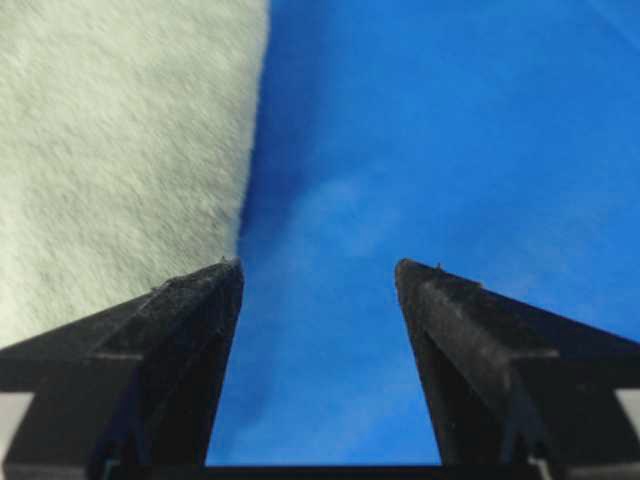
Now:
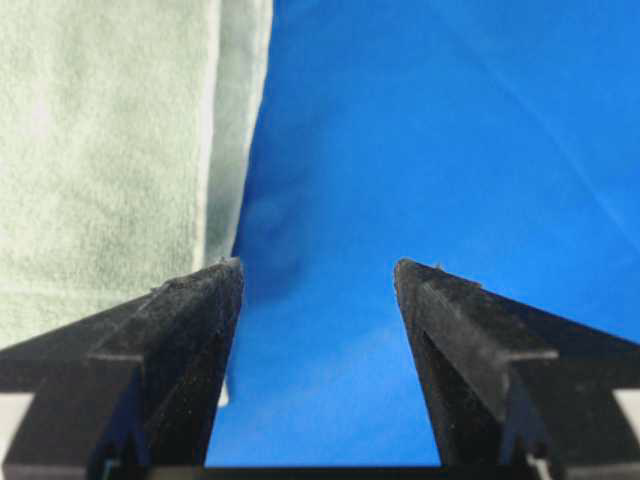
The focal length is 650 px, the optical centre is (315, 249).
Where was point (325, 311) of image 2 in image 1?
hidden
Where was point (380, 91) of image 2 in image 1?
[451, 36]
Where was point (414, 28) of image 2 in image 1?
out of view
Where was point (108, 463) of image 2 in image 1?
on the gripper
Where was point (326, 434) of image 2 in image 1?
[425, 435]
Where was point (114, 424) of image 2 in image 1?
on the gripper
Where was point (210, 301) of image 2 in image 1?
on the gripper
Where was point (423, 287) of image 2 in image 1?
on the gripper
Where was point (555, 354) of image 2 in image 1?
on the gripper
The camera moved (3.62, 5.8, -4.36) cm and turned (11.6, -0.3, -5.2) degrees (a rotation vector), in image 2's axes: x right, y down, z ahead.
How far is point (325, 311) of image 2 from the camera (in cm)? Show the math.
Same point in image 1: hidden, so can't triangulate
Depth ≈ 33.6 cm
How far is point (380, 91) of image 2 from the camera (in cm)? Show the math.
Same point in image 1: (451, 36)
Lens distortion: small
With the camera's turn undone = (451, 36) rotated by (-11.6, 0.3, 5.2) degrees = (461, 187)
Disparity in y = 187 − 91 = 96 px
Pixels from centre = 187 − 249 = -62 px
Depth = (focal length × move down − pixels from centre × move ahead) ÷ disparity = (650 × 5.8 − (-62) × (-4.36)) ÷ 96 = (3770 − 270.32) ÷ 96 = 3499.68 ÷ 96 = 36.5 cm
